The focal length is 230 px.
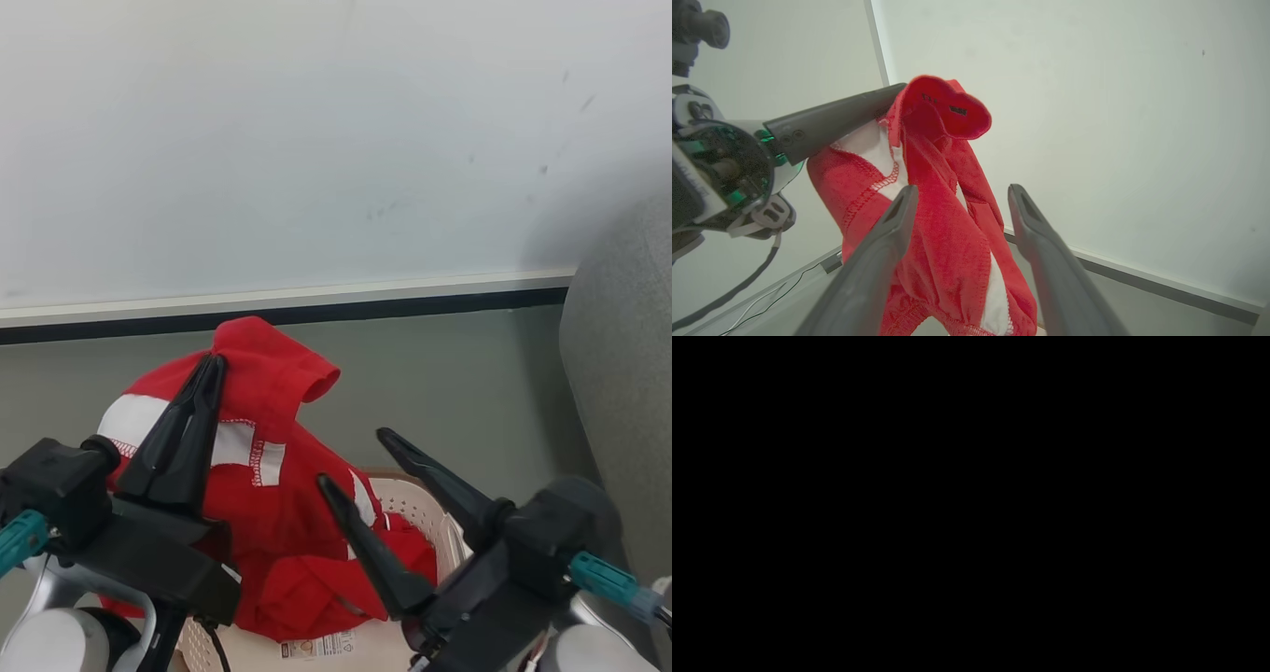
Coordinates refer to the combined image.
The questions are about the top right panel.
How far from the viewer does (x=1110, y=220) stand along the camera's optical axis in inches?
23.47

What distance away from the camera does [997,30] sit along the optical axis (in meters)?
0.594

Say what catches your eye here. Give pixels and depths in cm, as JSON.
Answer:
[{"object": "garment", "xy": [943, 200], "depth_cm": 13.6}]

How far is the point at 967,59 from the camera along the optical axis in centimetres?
68.7

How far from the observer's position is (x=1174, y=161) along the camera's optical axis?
18.20 inches

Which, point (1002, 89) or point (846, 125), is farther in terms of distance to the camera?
point (1002, 89)

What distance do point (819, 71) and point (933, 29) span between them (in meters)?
0.376

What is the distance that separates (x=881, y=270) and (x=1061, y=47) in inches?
24.21

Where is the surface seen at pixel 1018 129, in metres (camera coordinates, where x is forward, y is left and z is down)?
(0.672, -0.138, -0.166)

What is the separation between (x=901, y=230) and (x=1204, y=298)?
29.81 inches

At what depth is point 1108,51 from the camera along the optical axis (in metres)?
0.463

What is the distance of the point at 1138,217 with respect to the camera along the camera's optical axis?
1.799 ft

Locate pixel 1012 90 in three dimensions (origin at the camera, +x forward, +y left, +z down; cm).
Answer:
(63.5, -11.7, -27.0)

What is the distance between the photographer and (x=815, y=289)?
2.391 ft

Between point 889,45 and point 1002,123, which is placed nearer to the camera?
point 1002,123

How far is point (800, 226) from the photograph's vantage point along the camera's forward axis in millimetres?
702

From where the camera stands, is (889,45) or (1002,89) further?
(889,45)

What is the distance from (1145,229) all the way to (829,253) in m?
0.977
